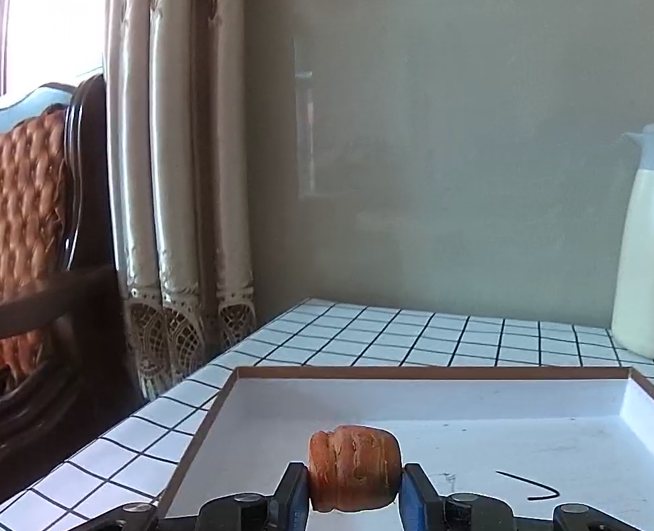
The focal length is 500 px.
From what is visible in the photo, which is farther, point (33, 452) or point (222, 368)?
point (33, 452)

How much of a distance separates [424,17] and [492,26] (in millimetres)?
96

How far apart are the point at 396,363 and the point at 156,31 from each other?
555 mm

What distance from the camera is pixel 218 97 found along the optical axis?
0.688 m

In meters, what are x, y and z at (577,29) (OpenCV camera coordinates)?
(0.328, -0.339, 0.574)

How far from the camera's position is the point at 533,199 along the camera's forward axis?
639 mm

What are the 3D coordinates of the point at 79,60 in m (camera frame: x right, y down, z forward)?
(-0.600, -0.526, 1.057)

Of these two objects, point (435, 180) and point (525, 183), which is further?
point (435, 180)

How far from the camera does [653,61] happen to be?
53.9 cm

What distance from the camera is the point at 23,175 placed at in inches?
31.10

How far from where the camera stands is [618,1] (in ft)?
1.775

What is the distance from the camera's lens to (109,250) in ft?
2.513

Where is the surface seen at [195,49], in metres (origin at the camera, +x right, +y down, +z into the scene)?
(-0.193, -0.323, 0.675)

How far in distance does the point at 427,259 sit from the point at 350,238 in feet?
0.391

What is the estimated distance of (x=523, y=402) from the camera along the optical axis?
37.4cm

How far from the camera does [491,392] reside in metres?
0.376

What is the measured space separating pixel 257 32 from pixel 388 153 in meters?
0.299

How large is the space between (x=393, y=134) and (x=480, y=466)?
1.651 ft

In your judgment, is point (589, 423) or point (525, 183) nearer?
point (589, 423)

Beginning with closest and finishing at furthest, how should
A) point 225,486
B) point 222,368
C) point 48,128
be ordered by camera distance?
1. point 225,486
2. point 222,368
3. point 48,128

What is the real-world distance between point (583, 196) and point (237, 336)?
53.9cm

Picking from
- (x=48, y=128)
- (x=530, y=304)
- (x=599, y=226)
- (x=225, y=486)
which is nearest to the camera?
(x=225, y=486)

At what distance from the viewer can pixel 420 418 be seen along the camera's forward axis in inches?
15.10
